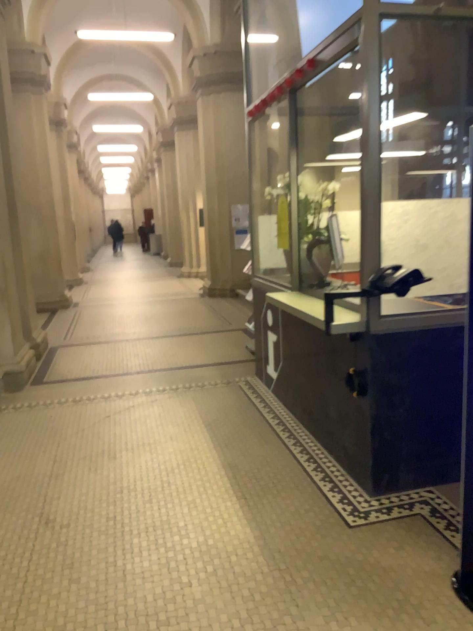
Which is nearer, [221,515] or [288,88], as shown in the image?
[221,515]

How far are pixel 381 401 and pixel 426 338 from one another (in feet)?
1.37

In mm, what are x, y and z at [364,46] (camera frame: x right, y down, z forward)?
(621, -1258, 2545)

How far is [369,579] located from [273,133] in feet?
10.1

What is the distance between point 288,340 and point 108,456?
1.60 m

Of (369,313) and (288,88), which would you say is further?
(288,88)

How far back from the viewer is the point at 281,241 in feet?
13.6

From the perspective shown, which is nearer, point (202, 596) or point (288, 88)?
point (202, 596)

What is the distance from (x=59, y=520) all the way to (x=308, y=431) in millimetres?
1749

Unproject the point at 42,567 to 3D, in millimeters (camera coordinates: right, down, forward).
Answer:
(-883, 1178, 2414)

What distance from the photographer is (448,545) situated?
8.05 feet

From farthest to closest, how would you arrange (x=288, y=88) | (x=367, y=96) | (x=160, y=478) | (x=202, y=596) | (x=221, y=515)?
(x=288, y=88), (x=160, y=478), (x=221, y=515), (x=367, y=96), (x=202, y=596)

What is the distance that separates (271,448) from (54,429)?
1.68m

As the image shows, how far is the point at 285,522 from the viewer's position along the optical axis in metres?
2.67

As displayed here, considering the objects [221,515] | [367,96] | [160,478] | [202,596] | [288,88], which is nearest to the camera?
[202,596]

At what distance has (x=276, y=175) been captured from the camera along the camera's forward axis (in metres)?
4.07

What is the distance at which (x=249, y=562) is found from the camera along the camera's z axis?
93.6 inches

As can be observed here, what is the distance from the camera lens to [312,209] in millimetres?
4391

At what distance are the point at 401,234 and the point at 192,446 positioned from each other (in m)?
1.98

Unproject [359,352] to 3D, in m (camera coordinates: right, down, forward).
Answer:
(0.68, 0.24, 2.89)

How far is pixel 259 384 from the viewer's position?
193 inches

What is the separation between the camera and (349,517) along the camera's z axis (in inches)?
105

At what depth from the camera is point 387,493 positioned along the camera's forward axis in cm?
291
